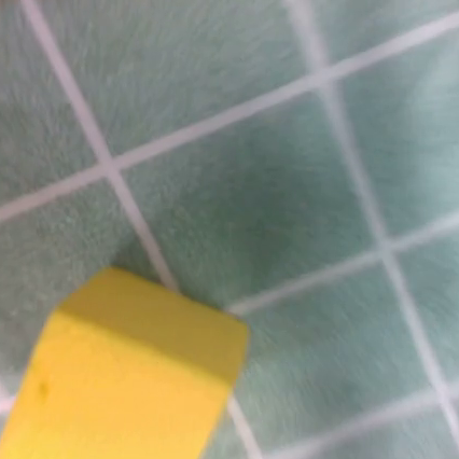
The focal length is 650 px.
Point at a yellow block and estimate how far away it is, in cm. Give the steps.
Position in the image: (121, 404)
Edges: (30, 359), (214, 430)
Size in the image = √((214 − 30)² + (430 − 359)²) = 197 px
Actual size ≈ 3.4 cm
Depth = focal length × actual size ÷ size in the image = 650 × 3.4 ÷ 197 = 11.2 cm
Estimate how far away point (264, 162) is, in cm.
14.1
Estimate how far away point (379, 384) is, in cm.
15.8
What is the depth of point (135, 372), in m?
0.117
